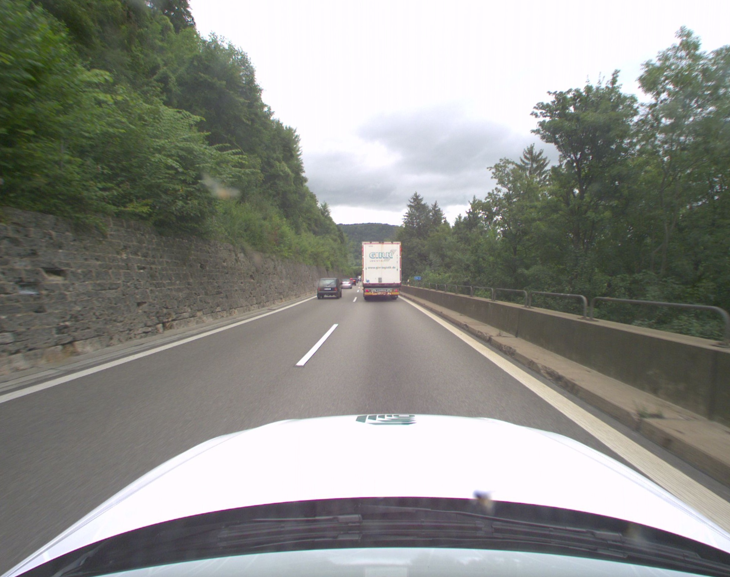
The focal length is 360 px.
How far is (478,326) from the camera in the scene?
9953mm

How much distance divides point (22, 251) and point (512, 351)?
937cm

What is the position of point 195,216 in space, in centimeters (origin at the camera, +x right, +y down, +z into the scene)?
(-610, -258, 1325)

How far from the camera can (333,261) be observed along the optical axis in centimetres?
7045

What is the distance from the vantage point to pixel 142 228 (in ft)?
35.1

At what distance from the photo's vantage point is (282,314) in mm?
16268

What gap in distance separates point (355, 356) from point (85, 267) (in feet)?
20.8

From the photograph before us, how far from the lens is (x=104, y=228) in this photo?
8743 millimetres

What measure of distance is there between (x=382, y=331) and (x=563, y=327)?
5.12 meters

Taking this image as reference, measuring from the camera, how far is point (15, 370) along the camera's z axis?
6240 mm

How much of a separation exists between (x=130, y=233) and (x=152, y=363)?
16.4 ft

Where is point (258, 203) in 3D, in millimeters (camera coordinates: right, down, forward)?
(-8688, -6946, 29844)

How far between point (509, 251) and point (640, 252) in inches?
254

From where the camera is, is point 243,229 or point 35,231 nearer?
point 35,231

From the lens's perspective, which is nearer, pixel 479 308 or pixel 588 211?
pixel 479 308

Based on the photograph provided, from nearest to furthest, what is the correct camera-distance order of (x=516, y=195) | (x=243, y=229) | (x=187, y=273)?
(x=187, y=273) < (x=243, y=229) < (x=516, y=195)

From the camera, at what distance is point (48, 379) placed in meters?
5.89

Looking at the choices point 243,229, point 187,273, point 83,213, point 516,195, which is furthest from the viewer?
point 516,195

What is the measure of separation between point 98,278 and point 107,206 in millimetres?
1916

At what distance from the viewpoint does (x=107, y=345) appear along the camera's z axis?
830 centimetres

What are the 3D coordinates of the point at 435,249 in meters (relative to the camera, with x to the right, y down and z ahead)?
(11.61, -6.36, 58.19)

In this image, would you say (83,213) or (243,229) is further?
(243,229)

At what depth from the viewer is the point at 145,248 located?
10.6 meters
